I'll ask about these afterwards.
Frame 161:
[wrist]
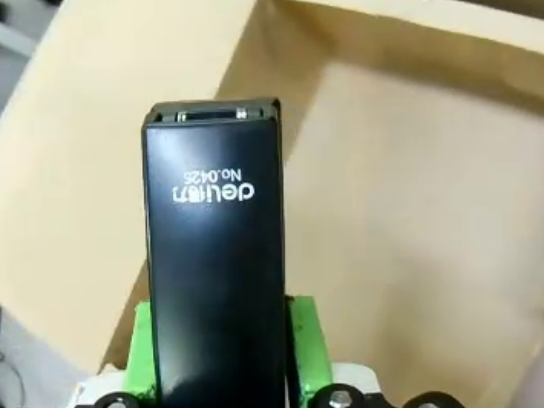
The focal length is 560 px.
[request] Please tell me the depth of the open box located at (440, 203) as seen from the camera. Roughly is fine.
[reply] 300 mm
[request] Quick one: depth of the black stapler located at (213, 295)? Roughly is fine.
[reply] 112 mm
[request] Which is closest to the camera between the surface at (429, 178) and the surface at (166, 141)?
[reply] The surface at (166, 141)
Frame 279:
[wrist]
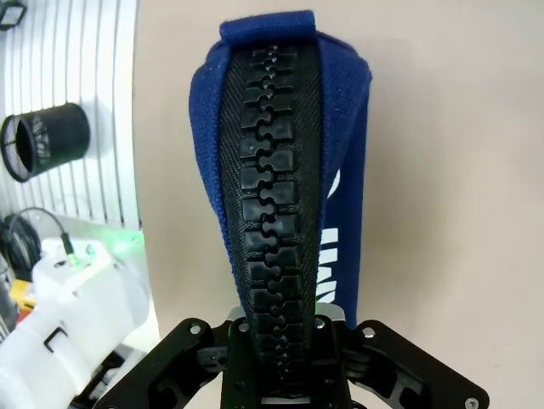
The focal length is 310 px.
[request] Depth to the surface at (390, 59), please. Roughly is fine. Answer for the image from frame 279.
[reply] 132 mm
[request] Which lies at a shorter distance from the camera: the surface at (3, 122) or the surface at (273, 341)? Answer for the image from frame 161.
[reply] The surface at (273, 341)
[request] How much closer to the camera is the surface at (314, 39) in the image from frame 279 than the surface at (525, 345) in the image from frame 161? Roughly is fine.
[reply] 189 mm
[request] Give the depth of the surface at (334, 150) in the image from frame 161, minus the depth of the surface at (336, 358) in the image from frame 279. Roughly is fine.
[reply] 251 mm
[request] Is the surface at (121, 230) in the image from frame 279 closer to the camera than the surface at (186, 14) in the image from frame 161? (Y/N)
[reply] N
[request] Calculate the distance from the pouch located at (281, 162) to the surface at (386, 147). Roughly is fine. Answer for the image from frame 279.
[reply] 105 mm
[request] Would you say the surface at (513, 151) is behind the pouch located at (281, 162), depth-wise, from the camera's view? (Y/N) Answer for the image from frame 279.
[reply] Y
